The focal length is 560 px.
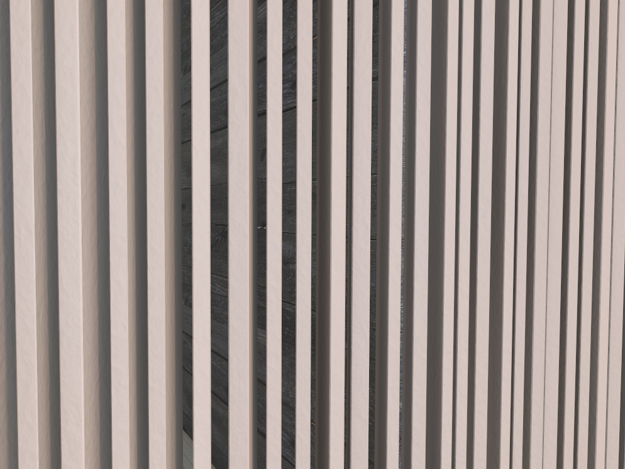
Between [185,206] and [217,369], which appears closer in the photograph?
[217,369]

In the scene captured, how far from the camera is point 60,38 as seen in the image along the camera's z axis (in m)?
0.36

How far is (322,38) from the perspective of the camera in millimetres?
500

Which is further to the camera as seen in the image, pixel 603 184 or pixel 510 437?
pixel 603 184

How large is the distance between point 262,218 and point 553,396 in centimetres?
121

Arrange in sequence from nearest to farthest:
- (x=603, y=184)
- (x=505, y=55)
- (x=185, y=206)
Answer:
(x=505, y=55) → (x=603, y=184) → (x=185, y=206)

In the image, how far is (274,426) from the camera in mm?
449

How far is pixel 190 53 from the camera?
234cm

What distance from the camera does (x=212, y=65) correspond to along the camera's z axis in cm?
210

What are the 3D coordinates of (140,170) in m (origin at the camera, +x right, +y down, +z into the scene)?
(-0.13, -0.05, 0.42)

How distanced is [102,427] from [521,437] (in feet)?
1.40

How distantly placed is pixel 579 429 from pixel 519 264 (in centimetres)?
23

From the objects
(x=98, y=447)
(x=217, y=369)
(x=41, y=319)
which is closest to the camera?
(x=41, y=319)

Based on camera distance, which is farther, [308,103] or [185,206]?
[185,206]

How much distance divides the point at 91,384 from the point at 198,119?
20cm

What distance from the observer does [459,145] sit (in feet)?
1.78

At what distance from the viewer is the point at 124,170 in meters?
0.38

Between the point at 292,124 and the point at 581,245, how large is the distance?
3.35 feet

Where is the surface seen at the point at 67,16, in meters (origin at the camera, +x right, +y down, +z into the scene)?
(-0.16, -0.14, 0.36)

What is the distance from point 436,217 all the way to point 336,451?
0.24 meters

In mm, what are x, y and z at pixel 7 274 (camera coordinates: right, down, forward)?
(-206, 27, 378)

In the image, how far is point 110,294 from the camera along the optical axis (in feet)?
1.26

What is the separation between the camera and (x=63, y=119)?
1.20ft
